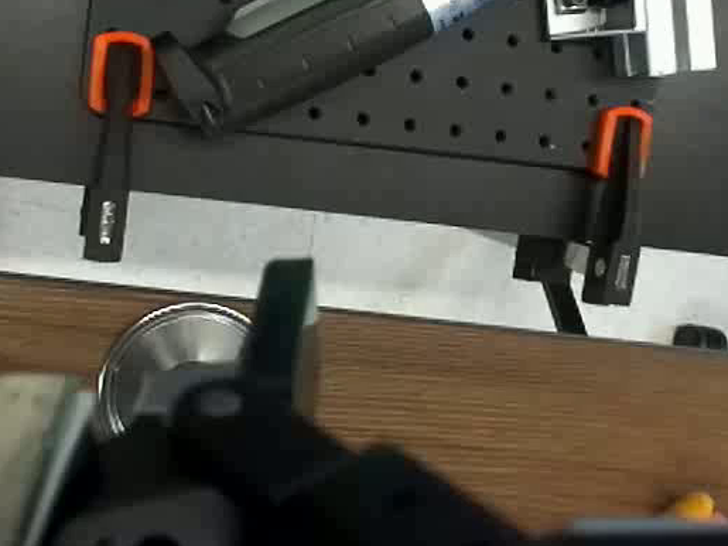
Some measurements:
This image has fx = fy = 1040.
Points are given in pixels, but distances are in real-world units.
Euclidean distance the spot at (274, 71) to the spot at (132, 125):
7.6 cm
d(the spot at (587, 374), the spot at (646, 285)):
78.6 cm
further back: the spot at (274, 71) or the spot at (587, 374):
The spot at (587, 374)
camera range to the spot at (646, 285):
138.8 cm
the spot at (327, 85) camera distance:
50.3 cm
Euclidean the spot at (259, 358)–the spot at (682, 268):
134.1 cm
the spot at (259, 358) range from camera:
13.2 cm
